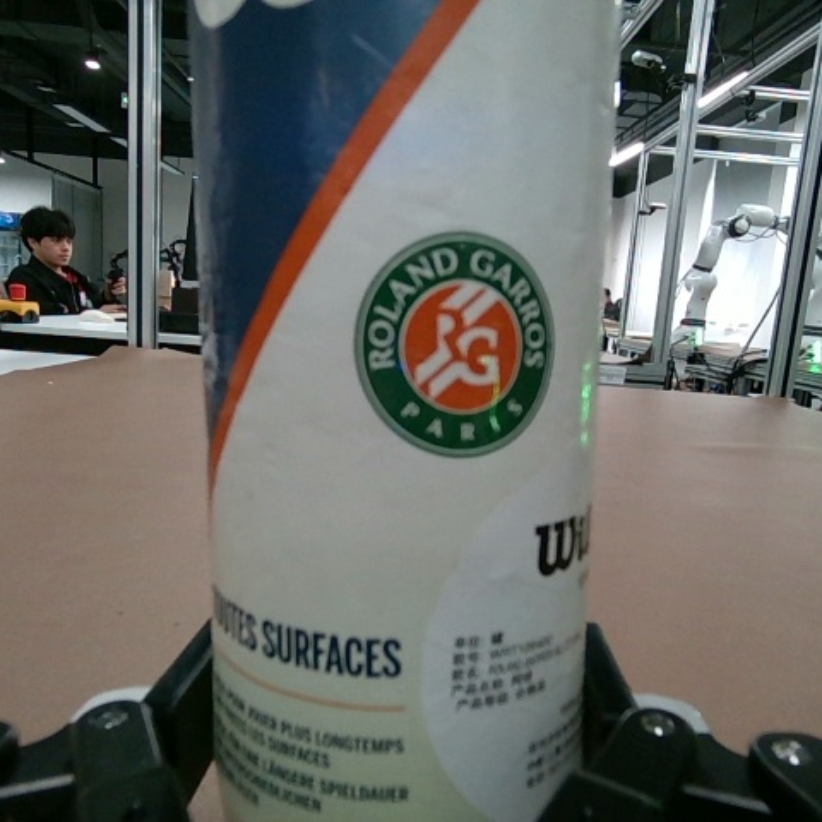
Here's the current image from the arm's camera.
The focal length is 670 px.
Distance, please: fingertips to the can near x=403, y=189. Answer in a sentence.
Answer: The distance from the fingertips to the can near x=403, y=189 is 0.118 metres.
